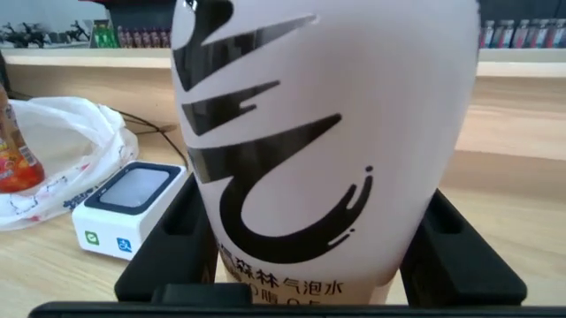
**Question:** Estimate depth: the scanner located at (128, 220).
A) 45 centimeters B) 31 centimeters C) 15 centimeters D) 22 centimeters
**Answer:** B

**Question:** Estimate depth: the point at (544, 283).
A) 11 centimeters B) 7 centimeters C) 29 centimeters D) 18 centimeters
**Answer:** C

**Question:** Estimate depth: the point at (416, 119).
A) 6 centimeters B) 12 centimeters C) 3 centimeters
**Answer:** A

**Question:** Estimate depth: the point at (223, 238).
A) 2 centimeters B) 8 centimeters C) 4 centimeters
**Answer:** B

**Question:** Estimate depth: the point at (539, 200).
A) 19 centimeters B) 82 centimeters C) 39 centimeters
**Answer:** C

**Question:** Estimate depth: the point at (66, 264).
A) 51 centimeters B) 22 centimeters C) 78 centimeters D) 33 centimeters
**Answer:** D

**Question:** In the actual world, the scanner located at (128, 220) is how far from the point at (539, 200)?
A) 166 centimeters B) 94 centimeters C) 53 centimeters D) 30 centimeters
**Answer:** C

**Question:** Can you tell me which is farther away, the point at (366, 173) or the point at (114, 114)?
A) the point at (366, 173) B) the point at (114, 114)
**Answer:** B

